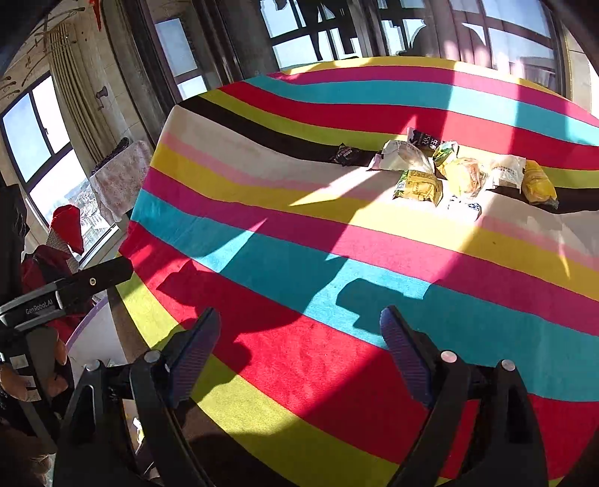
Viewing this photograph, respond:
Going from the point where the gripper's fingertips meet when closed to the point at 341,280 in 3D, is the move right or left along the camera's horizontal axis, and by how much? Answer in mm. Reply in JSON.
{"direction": "right", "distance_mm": 33}

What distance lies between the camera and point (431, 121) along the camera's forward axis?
0.957 ft

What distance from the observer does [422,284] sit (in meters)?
0.161

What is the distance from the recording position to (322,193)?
0.285 m

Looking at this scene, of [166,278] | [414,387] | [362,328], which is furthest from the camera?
[166,278]

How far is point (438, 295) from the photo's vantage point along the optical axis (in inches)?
5.89

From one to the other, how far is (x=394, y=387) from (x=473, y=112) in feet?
1.331

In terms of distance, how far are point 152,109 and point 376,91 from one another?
70.94 inches

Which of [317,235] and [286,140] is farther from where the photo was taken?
[286,140]

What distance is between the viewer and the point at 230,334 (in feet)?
0.574

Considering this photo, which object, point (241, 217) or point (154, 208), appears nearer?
point (241, 217)

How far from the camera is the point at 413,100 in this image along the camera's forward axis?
30.6cm

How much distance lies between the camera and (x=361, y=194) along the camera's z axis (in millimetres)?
263

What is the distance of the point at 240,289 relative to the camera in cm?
20.7

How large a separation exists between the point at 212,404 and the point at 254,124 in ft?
1.412

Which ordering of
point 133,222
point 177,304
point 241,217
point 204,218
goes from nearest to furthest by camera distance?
point 177,304 → point 241,217 → point 204,218 → point 133,222

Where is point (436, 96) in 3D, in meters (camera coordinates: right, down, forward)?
(0.236, -0.263, 0.281)

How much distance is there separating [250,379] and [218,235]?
0.617 ft

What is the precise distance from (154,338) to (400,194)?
0.307 metres

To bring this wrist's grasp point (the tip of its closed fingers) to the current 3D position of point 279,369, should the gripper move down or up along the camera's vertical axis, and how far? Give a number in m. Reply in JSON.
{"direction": "down", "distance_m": 0.048}

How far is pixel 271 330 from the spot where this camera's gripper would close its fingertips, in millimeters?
54

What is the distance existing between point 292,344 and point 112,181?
176.7cm

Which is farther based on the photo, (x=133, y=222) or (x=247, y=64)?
(x=247, y=64)

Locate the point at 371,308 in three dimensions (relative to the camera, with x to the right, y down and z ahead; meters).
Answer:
(0.052, 0.044, 0.161)

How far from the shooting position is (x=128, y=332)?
203 millimetres

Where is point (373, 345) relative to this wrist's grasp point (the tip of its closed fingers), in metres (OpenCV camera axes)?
(0.049, 0.029, 0.011)

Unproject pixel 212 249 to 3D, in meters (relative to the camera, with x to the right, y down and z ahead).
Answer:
(-0.104, 0.001, 0.260)
